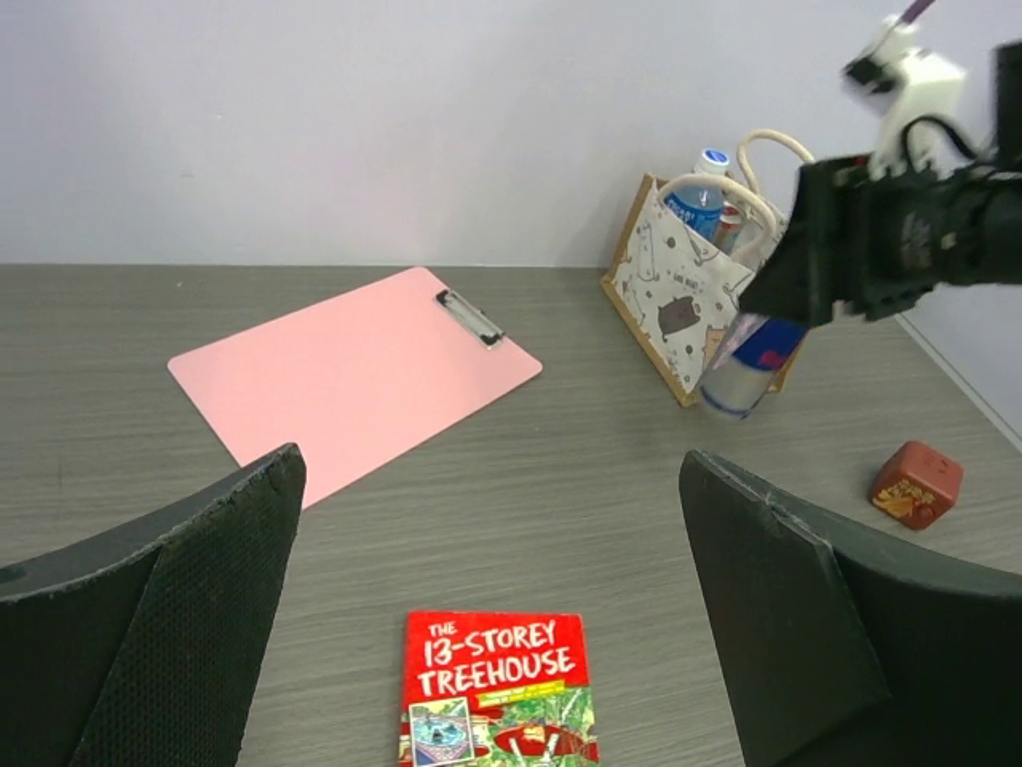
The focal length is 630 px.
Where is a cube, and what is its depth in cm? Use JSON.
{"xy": [917, 486], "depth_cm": 58.5}
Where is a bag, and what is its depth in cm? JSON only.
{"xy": [673, 286], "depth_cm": 67.9}
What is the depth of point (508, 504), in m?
0.549
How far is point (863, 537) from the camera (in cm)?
9.1
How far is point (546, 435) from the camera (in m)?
0.611
